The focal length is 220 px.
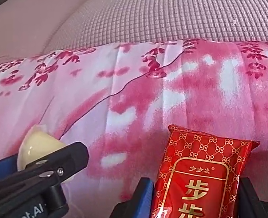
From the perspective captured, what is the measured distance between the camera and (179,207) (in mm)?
104

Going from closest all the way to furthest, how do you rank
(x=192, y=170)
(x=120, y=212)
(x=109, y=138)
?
(x=120, y=212), (x=192, y=170), (x=109, y=138)

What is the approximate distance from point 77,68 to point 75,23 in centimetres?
16.2

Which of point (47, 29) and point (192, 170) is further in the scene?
point (47, 29)

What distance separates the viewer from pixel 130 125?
6.78 inches

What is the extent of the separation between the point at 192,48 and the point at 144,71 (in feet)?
0.181

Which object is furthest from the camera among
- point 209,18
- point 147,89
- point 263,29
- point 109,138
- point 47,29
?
point 47,29

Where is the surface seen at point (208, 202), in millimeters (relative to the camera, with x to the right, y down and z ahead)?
(36, 47, 101)

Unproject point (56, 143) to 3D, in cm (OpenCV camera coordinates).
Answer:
(-5.5, 2.3, 15.1)

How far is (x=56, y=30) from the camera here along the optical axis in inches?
17.28

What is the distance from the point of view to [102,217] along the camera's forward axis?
0.132 meters

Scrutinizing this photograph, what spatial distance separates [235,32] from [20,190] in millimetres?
264

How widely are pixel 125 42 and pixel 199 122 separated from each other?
168 millimetres

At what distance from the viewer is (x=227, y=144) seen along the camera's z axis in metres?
0.116

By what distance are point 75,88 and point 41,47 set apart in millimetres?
241

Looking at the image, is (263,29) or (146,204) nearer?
(146,204)

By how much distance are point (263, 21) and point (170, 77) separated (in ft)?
0.511

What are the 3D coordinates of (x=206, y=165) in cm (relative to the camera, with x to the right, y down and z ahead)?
(3.9, 3.1, 11.5)

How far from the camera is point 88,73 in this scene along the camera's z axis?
0.231m

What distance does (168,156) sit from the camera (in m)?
0.127

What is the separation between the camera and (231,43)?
21.1 cm

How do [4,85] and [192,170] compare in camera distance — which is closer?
[192,170]

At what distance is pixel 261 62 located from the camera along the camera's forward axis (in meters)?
0.177
